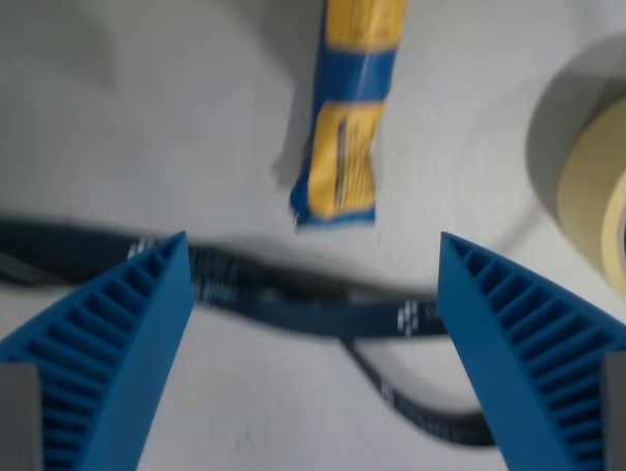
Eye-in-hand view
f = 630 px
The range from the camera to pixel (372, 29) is 24 centimeters.
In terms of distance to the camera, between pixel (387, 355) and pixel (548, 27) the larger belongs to pixel (387, 355).
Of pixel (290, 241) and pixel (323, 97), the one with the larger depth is pixel (290, 241).
